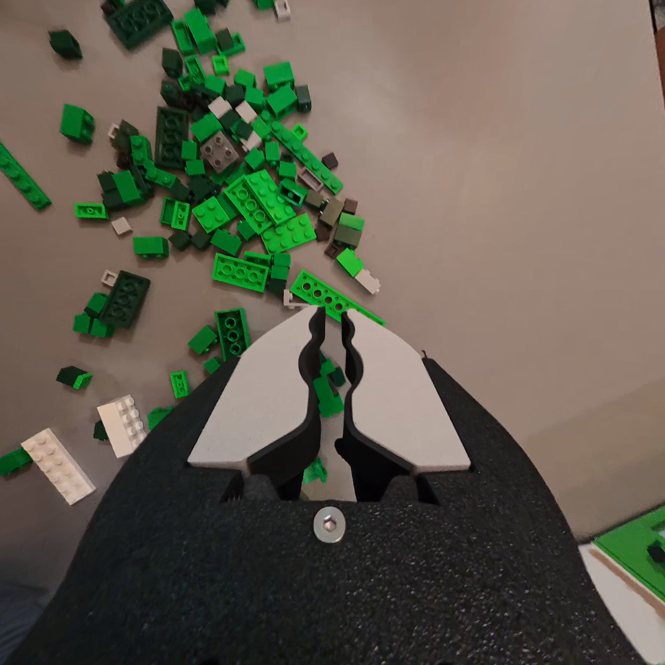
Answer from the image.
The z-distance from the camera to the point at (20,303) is 16.6 cm.
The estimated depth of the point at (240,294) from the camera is 17.8 cm.
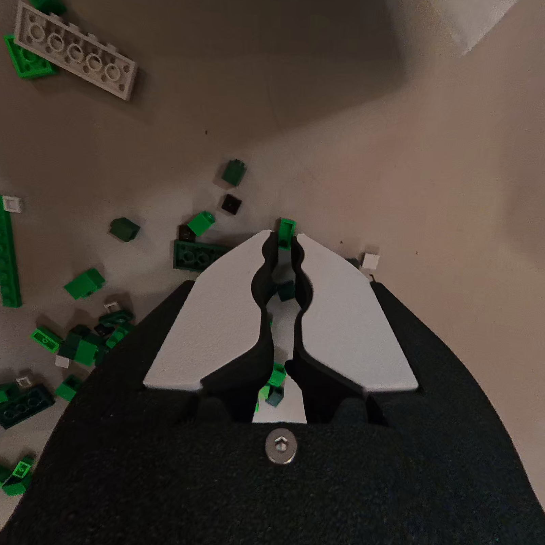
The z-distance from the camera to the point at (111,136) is 13.4 cm.
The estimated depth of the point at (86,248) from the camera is 15.5 cm.
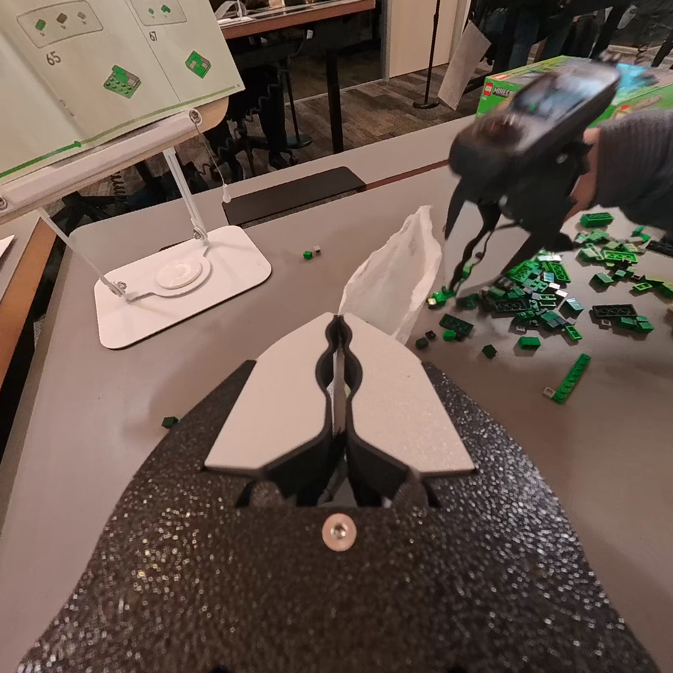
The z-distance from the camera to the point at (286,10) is 132.2 cm.
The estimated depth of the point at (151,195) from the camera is 171.5 cm.
